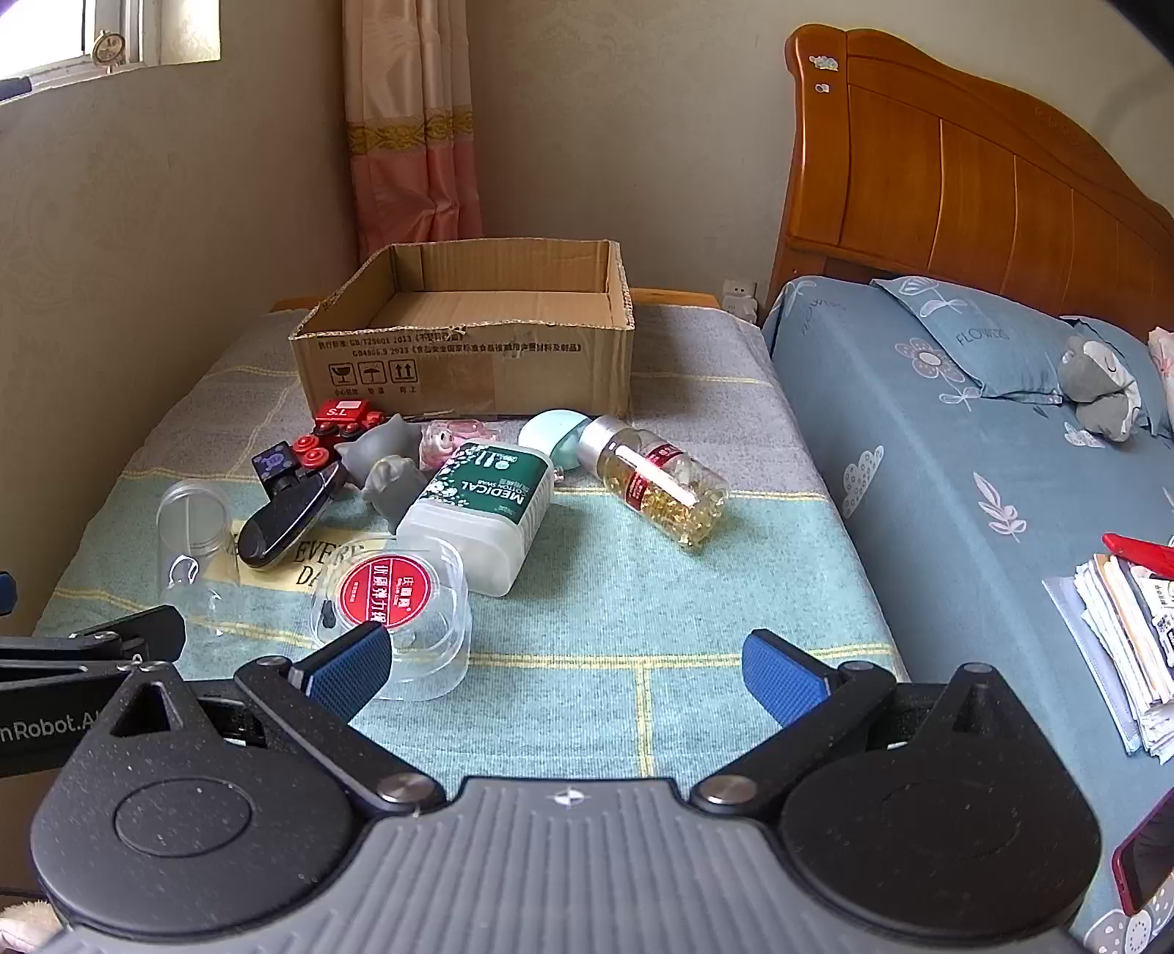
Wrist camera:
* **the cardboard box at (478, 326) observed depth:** 35.1 centimetres.
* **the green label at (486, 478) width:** 5.5 centimetres.
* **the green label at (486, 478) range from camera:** 29.6 centimetres.
